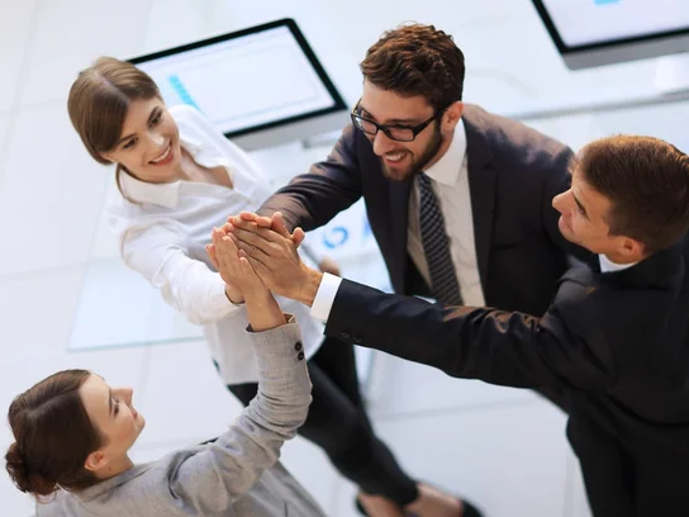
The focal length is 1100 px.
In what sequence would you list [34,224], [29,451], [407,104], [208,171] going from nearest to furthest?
[29,451]
[407,104]
[208,171]
[34,224]

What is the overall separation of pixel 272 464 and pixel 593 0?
158 cm

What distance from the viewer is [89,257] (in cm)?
412

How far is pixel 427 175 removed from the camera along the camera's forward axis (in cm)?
235

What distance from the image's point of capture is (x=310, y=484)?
330 cm

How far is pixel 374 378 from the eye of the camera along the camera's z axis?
11.3 ft

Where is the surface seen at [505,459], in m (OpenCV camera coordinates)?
(0.46, 0.57, 3.13)

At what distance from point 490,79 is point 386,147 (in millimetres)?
1977

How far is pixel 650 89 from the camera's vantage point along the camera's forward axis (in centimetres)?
348

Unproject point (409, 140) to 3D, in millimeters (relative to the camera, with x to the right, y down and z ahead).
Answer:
(133, -241, 2231)

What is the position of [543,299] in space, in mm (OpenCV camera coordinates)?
(449, 93, 2470)

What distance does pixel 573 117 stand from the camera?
380 cm

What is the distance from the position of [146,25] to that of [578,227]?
338 centimetres

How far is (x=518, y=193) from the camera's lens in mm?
2291

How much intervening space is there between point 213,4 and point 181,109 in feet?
7.63

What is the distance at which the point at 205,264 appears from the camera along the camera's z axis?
2.45 metres

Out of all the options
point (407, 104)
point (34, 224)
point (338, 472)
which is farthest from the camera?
point (34, 224)

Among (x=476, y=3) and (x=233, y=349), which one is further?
(x=476, y=3)

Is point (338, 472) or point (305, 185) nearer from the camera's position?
point (305, 185)

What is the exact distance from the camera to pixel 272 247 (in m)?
2.08

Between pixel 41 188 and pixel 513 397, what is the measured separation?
7.24ft

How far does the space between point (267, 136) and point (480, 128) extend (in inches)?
44.5
